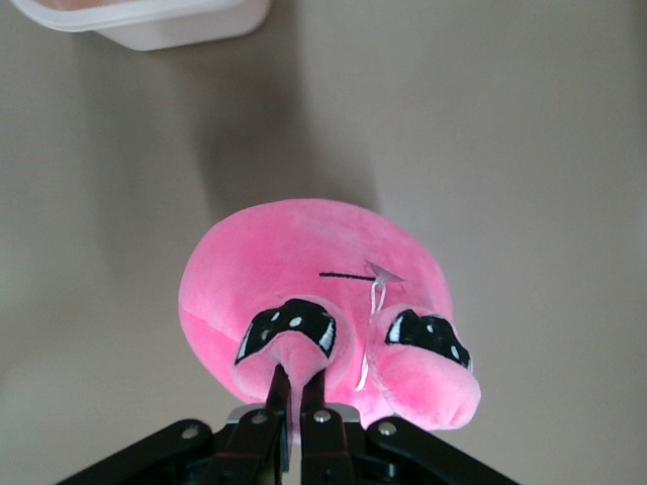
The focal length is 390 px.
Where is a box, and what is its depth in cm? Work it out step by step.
Location: (140, 24)
Edges: (41, 25), (259, 25)
Span in the image = 259 - 41 = 218 px
Actual span: about 20.9 cm
Distance = focal length * actual span / span in the image = 390 * 20.9 / 218 = 37.4 cm
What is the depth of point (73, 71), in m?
0.470
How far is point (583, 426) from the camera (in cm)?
52.0
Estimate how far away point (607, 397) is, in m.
0.513
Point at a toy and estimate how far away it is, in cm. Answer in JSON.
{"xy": [306, 285], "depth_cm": 20.0}
